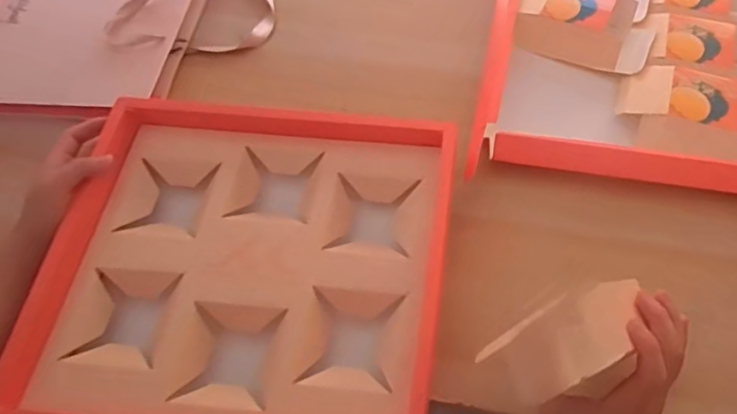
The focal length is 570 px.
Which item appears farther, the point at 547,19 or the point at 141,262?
the point at 547,19

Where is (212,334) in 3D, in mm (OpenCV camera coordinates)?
(-137, 114, 550)

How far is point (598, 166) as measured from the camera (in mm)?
605

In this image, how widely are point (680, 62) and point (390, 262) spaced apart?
454mm

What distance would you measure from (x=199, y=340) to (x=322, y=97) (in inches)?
13.74

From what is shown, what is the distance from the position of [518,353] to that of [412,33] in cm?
48.6

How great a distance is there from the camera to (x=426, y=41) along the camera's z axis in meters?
0.760

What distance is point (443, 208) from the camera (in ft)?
1.754

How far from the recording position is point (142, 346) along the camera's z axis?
1.836ft

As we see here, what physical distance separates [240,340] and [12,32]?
56.1 cm

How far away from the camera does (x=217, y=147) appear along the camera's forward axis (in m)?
0.638

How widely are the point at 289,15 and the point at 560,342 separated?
1.922 feet

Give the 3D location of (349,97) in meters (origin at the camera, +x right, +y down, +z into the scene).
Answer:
(-0.021, -0.146, 0.751)

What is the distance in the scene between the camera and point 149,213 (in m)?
0.628

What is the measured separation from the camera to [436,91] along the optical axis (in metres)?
0.725

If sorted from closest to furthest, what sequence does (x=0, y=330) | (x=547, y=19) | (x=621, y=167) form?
(x=0, y=330), (x=621, y=167), (x=547, y=19)

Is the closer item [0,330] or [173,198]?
[0,330]

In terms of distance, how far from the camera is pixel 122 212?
0.612 meters

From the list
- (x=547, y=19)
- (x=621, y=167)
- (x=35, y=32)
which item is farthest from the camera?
(x=35, y=32)

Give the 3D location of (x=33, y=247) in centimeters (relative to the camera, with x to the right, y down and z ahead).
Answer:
(-29.7, 3.5, 57.0)

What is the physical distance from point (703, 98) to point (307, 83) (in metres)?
0.499

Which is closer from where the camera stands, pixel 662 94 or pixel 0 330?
pixel 0 330

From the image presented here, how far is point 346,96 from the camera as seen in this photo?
75.1 centimetres
